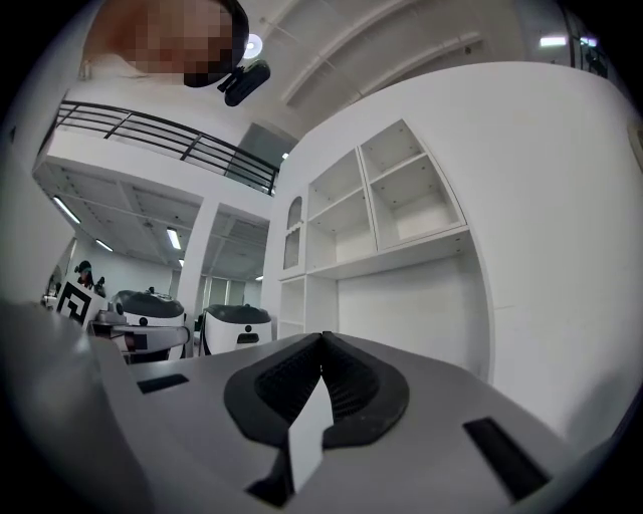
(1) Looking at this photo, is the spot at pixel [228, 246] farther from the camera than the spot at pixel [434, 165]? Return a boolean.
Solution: true
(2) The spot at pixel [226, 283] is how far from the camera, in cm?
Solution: 604.1 cm
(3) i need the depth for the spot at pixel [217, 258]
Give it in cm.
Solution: 402.3 cm
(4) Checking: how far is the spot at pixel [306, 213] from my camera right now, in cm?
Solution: 88.1 cm
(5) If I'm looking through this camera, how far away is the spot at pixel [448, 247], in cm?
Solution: 41.4 cm
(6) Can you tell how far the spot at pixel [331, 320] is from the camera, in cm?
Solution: 79.6 cm
